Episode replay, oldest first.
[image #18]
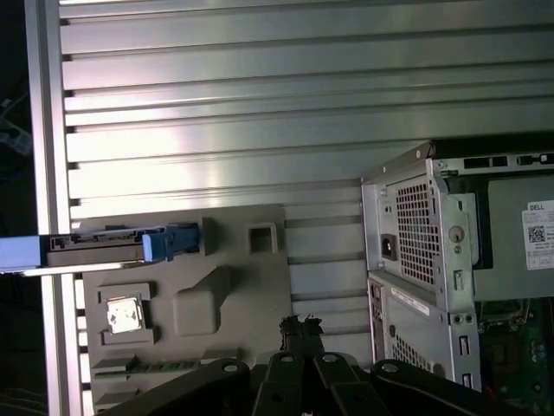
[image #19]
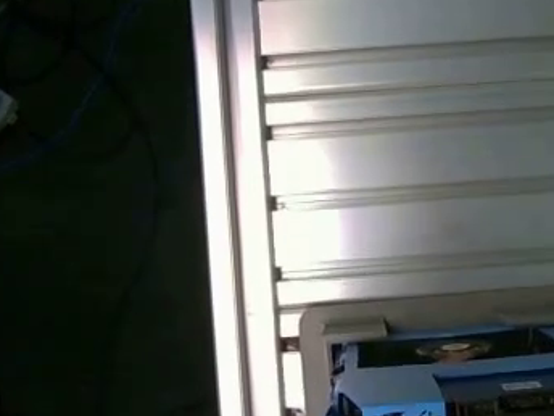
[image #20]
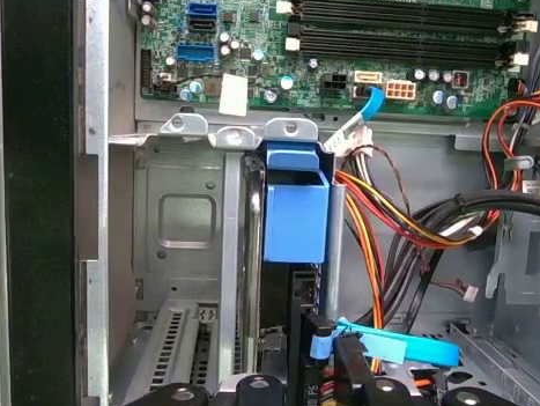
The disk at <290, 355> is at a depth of 16 centimeters.
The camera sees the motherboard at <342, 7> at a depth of 28 centimeters.
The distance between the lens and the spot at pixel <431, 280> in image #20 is 33 centimeters.
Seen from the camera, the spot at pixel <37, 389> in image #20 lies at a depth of 14 centimeters.
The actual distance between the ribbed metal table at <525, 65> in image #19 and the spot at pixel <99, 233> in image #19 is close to 100 centimeters.
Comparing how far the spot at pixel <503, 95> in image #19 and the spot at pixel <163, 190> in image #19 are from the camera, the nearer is the spot at pixel <503, 95> in image #19.
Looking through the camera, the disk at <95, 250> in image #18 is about 21 centimeters away.
